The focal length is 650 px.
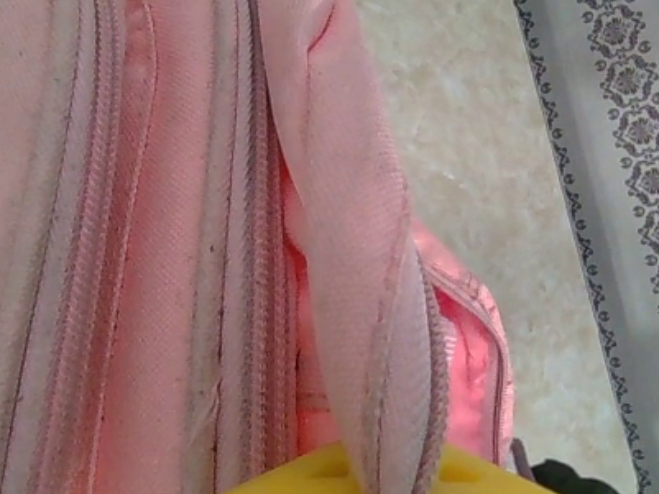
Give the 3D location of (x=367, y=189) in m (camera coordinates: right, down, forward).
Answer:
(0.005, -0.007, 0.079)

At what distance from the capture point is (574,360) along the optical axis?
67.8 centimetres

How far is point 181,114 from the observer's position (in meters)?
0.112

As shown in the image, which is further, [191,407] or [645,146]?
[645,146]

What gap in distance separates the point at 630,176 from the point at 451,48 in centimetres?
27.0

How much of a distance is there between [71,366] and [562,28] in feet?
2.596

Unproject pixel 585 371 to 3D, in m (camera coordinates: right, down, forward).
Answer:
(0.282, 0.137, 0.688)

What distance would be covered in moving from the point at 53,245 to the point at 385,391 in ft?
0.204

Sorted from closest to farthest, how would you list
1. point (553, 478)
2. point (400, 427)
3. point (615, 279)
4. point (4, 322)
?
point (400, 427), point (4, 322), point (553, 478), point (615, 279)

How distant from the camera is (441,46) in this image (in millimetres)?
639

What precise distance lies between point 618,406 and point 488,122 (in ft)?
1.180

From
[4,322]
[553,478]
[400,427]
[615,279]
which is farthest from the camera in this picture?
[615,279]

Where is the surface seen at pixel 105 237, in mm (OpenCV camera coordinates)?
(-36, -2, 108)

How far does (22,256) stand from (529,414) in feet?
1.956

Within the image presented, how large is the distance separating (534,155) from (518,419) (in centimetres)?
28.6

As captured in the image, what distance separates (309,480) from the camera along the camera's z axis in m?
0.078

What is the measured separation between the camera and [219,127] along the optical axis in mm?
107

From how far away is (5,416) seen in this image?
0.096 meters

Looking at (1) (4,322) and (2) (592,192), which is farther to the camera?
(2) (592,192)

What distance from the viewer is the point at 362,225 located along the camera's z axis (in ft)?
0.250

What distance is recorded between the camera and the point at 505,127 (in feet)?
2.221

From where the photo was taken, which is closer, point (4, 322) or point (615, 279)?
point (4, 322)

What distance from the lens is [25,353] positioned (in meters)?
0.099
